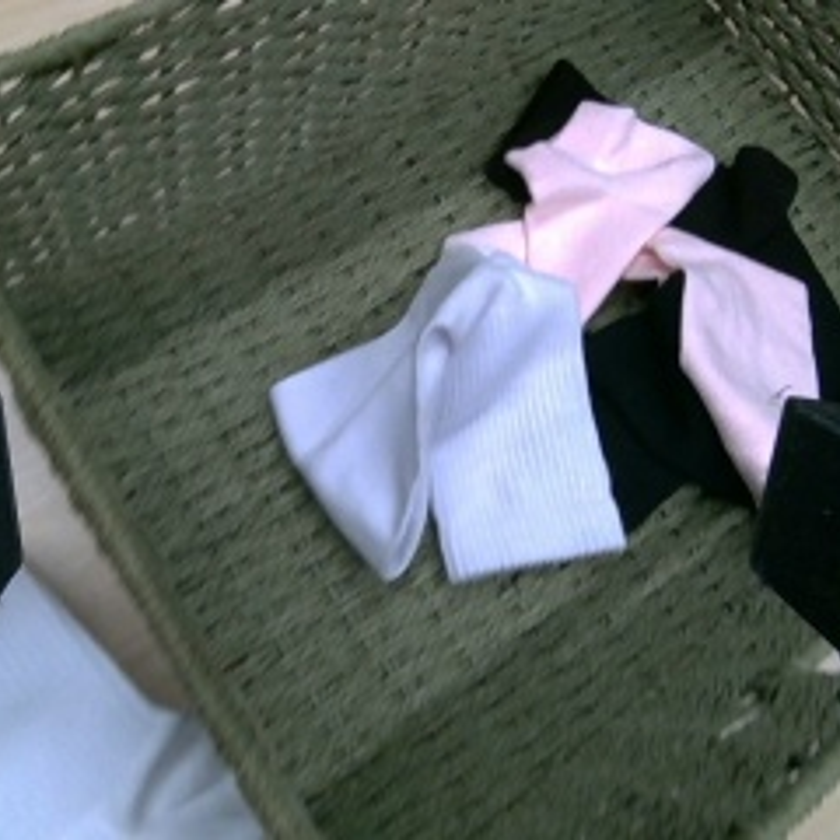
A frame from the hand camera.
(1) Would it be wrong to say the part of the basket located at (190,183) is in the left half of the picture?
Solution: No
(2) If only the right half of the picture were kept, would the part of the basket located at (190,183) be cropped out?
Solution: Yes
